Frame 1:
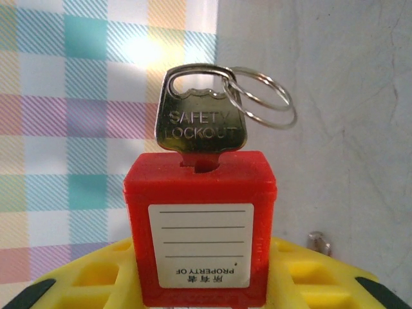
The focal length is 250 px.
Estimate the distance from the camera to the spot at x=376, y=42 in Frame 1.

Approximately 20.0 cm.

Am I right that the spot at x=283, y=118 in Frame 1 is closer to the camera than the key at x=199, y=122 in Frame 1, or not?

No.

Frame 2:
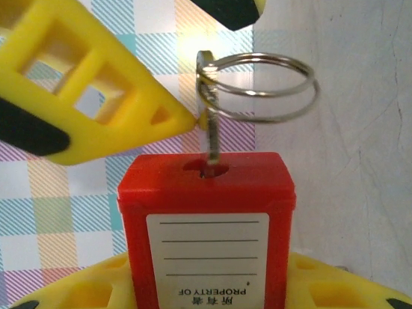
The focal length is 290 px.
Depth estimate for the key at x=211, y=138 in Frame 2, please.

Estimated at 6.7 cm.

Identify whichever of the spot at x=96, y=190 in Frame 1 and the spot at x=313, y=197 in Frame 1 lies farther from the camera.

Looks like the spot at x=96, y=190 in Frame 1.

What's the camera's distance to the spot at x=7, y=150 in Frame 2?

That's 65.1 cm.

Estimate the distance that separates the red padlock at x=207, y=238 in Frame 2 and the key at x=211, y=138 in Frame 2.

The distance is about 2.2 cm.

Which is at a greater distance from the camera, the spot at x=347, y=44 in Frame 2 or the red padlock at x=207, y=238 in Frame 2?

I think the spot at x=347, y=44 in Frame 2.

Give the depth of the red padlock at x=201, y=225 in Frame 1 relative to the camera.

6.4 cm, roughly.

